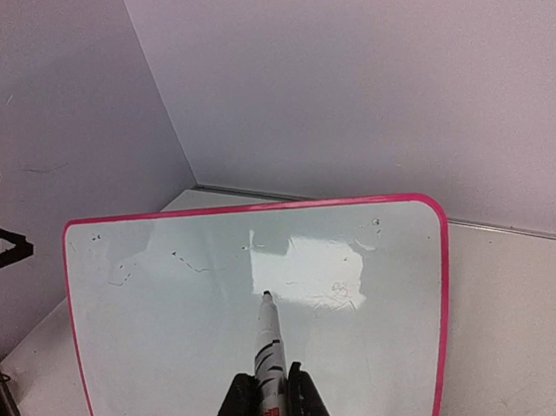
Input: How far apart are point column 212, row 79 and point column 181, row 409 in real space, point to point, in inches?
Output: Best guess: 26.2 inches.
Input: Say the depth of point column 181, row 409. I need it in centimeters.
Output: About 30.0 centimeters from the camera.
